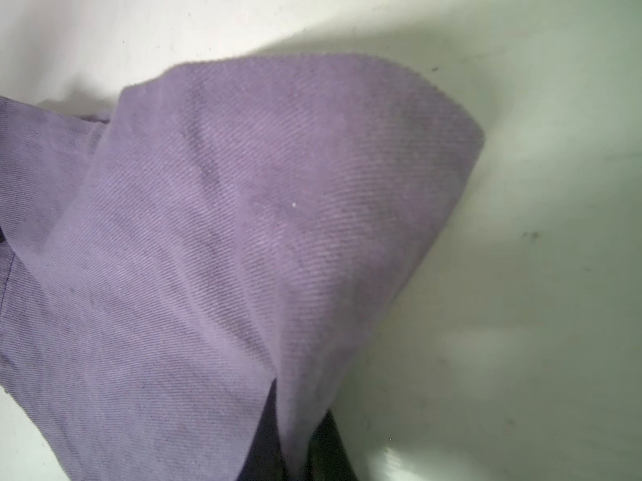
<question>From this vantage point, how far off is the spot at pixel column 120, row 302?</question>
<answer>5.0 inches</answer>
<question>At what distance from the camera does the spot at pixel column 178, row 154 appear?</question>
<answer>3.7 inches</answer>
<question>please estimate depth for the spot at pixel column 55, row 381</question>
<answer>6.5 inches</answer>
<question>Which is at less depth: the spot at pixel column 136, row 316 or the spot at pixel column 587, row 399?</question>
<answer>The spot at pixel column 587, row 399</answer>
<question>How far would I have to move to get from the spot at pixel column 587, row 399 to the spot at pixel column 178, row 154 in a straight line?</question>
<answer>5.7 inches</answer>
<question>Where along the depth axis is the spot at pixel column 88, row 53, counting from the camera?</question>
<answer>7.6 inches</answer>
